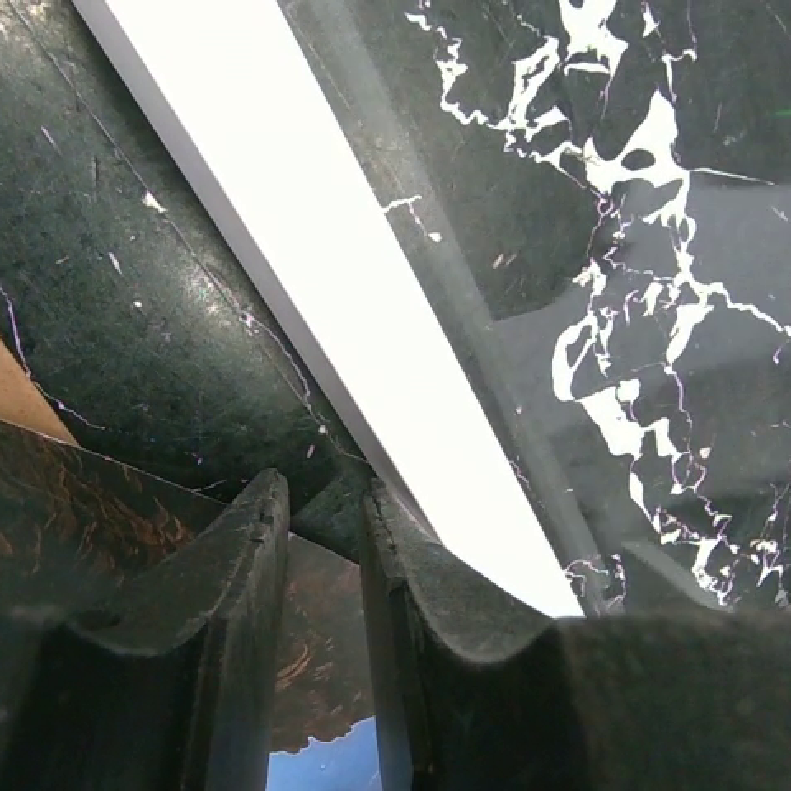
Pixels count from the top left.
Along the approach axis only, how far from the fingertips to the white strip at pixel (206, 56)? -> Around 38 mm
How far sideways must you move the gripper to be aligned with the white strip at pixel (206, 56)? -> Left 18 mm
